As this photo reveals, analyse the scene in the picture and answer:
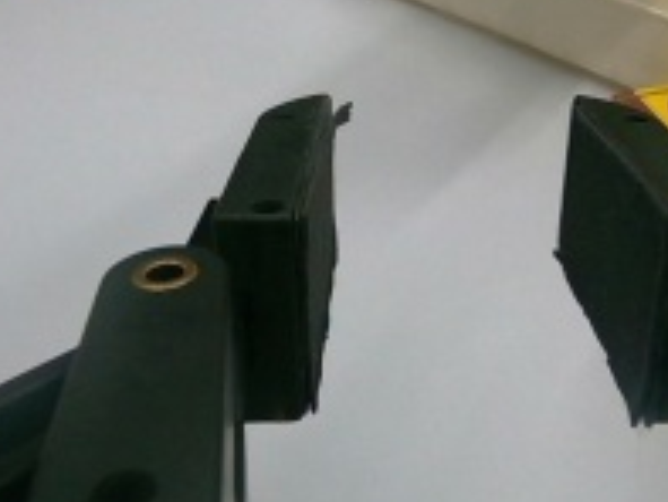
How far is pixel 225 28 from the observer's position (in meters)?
0.40

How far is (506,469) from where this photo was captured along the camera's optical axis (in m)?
0.23

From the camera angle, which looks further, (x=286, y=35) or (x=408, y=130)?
(x=286, y=35)

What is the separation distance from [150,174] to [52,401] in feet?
0.81

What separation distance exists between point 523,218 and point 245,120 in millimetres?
134

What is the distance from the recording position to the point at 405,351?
0.26 m

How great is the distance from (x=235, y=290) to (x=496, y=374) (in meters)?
0.18

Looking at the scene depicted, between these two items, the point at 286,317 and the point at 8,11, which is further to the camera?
the point at 8,11

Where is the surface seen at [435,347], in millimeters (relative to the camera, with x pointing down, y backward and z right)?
(33, -258, 36)

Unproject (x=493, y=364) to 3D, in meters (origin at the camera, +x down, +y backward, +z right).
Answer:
(0.039, -0.254, 0.056)

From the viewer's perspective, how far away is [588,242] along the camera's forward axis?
3.92 inches

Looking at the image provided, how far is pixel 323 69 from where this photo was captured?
375 millimetres

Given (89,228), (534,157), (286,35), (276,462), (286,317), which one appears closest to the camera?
(286,317)

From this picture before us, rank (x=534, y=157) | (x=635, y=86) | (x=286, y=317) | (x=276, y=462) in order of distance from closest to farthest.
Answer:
(x=286, y=317) < (x=276, y=462) < (x=534, y=157) < (x=635, y=86)

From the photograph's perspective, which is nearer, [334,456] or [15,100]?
[334,456]

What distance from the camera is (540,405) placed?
0.24m

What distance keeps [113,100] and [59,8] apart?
0.09m

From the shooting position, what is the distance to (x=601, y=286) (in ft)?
0.31

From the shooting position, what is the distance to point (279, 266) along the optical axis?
3.30 inches

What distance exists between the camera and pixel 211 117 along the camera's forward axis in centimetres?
34.4

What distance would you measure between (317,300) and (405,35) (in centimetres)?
33.6

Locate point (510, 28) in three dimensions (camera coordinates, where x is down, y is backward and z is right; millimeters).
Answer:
(-121, -386, 96)

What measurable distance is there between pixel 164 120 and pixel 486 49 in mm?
178
